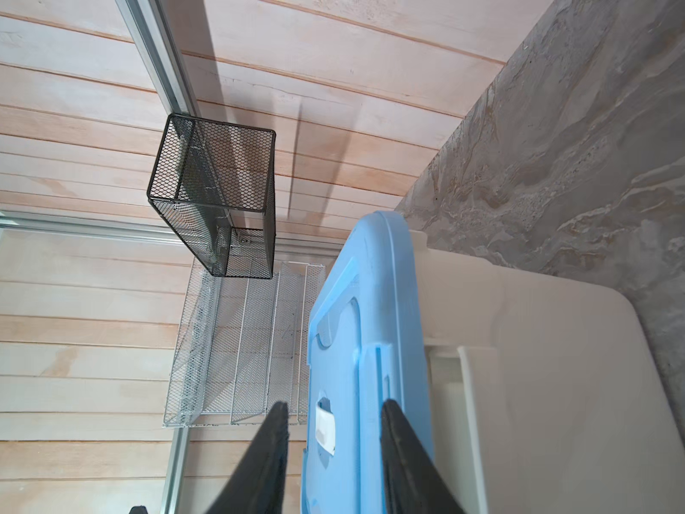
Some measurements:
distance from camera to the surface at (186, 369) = 0.602m.
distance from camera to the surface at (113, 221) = 0.715m.
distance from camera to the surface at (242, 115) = 0.410m.
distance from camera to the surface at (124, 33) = 0.308m.
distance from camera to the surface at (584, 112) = 0.230m.
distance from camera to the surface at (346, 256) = 0.191m.
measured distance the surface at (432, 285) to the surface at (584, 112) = 0.204m.
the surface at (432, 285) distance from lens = 0.149m.
